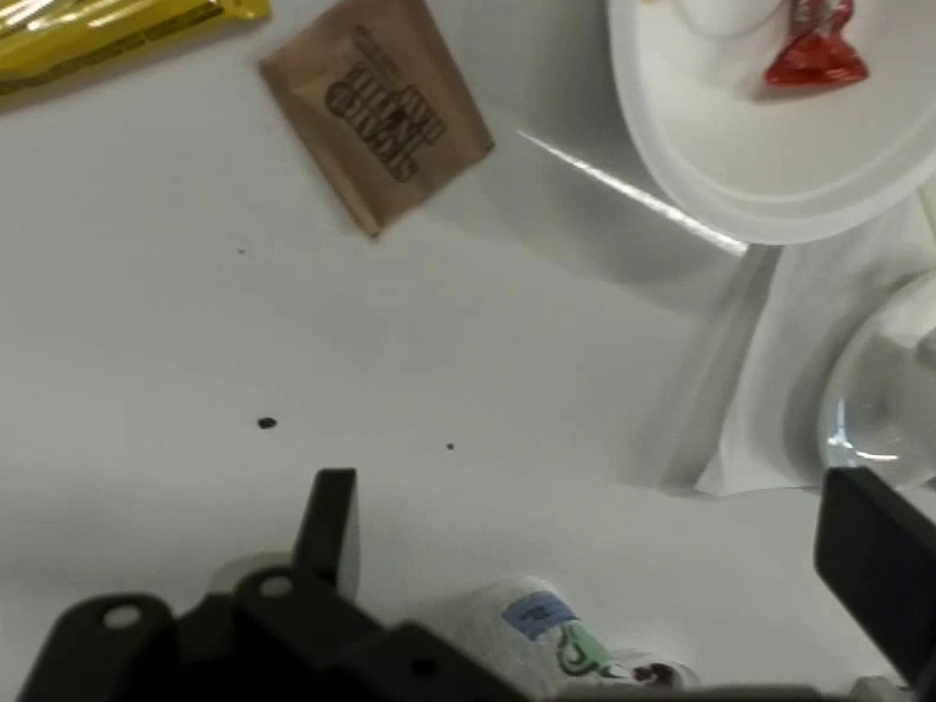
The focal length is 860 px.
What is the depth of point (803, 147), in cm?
29.0
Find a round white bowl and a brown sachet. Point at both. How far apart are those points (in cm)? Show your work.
Round white bowl: at (708, 195), depth ~ 25.3 cm
Brown sachet: at (379, 105), depth ~ 25.5 cm
Difference across the image ~ 10.0 cm
Depth difference = 25.5 - 25.3 = 0.2 cm
Total distance = sqrt(difference across the image**2 + depth difference**2) = sqrt(10.0**2 + 0.2**2) = 10.0 cm
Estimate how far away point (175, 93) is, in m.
0.237
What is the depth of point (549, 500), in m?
0.363
